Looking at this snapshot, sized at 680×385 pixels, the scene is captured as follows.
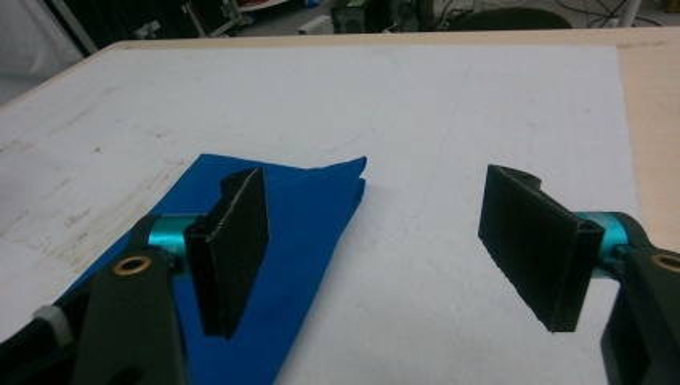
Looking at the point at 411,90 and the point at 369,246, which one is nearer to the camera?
the point at 369,246

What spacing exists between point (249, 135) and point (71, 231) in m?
0.174

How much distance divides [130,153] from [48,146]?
144 mm

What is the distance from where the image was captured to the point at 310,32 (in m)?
1.880

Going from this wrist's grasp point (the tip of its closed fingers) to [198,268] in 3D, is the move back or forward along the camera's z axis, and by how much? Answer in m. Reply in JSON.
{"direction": "back", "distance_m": 0.039}

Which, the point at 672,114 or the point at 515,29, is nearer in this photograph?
the point at 672,114

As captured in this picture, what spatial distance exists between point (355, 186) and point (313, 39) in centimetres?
32.4

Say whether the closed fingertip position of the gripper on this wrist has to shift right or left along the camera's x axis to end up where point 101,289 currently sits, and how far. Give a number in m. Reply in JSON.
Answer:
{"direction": "left", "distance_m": 0.050}

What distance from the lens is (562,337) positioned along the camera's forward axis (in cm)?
16.5

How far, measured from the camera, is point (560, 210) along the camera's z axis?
74 millimetres

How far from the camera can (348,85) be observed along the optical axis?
14.64 inches

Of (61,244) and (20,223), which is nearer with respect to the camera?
(61,244)

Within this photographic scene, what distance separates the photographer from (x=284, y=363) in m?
0.183

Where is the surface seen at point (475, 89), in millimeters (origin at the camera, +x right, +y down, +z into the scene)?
(126, -95, 321)

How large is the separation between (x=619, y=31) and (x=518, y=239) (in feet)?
1.273

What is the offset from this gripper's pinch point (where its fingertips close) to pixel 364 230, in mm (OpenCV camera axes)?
(8, 19, 121)

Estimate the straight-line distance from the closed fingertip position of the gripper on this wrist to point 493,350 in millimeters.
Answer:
110

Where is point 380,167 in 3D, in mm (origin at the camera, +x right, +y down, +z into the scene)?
(32, -19, 272)

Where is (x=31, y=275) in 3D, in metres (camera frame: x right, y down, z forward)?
(-0.240, 0.065, 0.269)

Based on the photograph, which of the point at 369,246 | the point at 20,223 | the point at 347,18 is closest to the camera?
the point at 369,246

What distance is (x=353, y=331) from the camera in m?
0.187

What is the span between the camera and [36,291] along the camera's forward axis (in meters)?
0.256

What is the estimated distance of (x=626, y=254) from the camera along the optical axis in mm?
69

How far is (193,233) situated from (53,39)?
210.4 centimetres

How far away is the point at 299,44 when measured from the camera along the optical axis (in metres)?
0.487

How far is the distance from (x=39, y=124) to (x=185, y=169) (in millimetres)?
315

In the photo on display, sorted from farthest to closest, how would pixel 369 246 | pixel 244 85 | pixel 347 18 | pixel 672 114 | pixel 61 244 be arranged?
1. pixel 347 18
2. pixel 244 85
3. pixel 61 244
4. pixel 672 114
5. pixel 369 246
